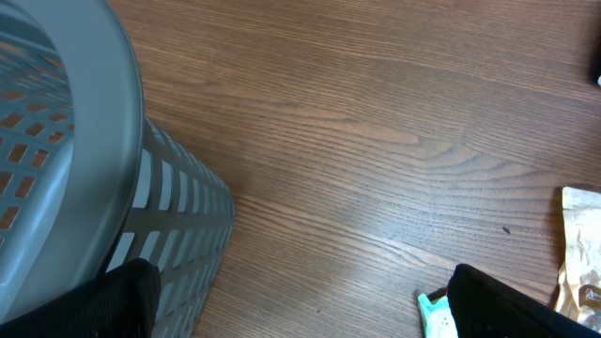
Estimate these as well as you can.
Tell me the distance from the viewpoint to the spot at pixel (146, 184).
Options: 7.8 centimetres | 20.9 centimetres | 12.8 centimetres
12.8 centimetres
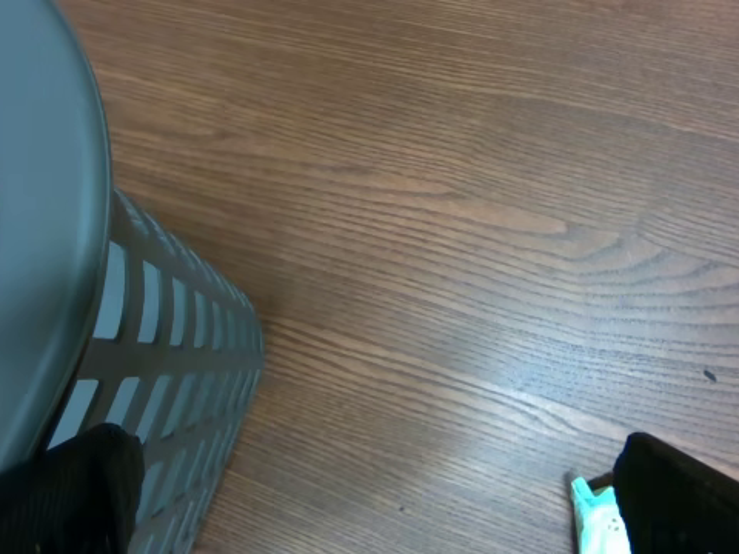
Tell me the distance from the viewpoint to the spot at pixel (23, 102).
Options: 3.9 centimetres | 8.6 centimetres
8.6 centimetres
